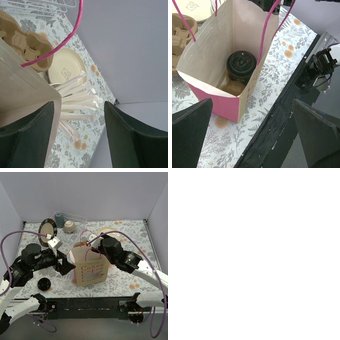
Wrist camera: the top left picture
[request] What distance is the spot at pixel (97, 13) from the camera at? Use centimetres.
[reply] ~56.2 centimetres
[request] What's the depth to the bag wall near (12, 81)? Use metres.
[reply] ~0.196 metres
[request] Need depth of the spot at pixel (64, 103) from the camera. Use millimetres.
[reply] ~347 millimetres
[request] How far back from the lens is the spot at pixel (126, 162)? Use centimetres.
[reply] ~7.8 centimetres
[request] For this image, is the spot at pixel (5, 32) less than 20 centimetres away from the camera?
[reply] no
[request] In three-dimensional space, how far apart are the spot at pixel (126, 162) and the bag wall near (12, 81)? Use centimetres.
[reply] ~17.9 centimetres
